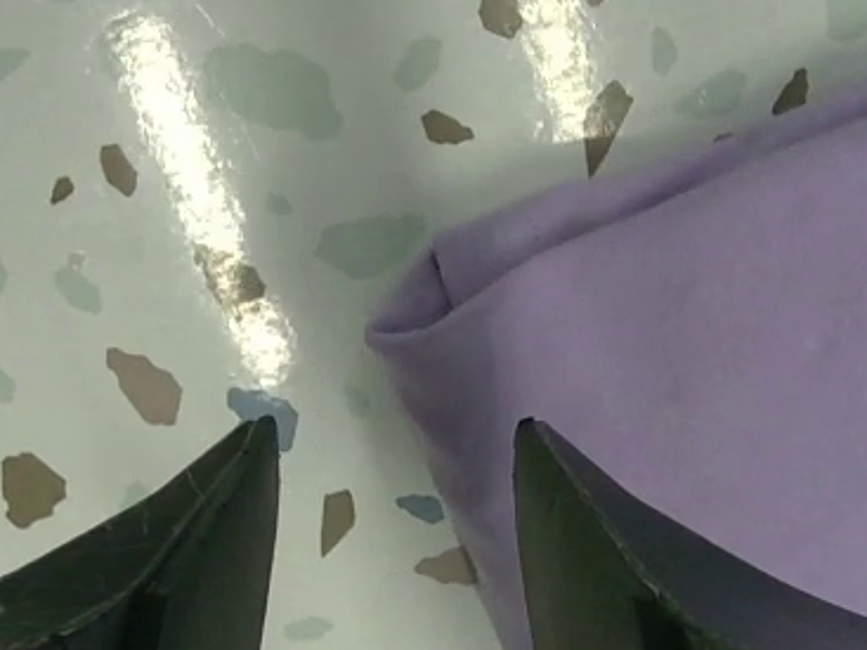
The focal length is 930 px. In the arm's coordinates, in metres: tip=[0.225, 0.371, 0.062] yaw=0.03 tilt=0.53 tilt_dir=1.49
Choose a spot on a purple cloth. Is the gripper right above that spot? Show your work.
Purple cloth: pixel (842, 339)
Spot straight below the gripper: (384, 370)
Offset right in the image ≈ 0.086 m
Offset up in the image ≈ 0.007 m
Image right, in the arm's axes = (cos(yaw), sin(yaw)) = (cos(0.03), sin(0.03)) = (1.000, 0.030)
Image up, in the arm's axes = (-sin(yaw), cos(yaw)) = (-0.030, 1.000)
Move = offset right × image right + offset up × image up = 0.086 × (1.000, 0.030) + 0.007 × (-0.030, 1.000) = (0.086, 0.010) m
Target = tip + move = (0.225, 0.371) + (0.086, 0.010) = (0.311, 0.381) m
Distance to move = √(0.086² + 0.010²) = 0.087 m
Lined up (within 0.02 m)? 0.087 ≥ 0.02, so no
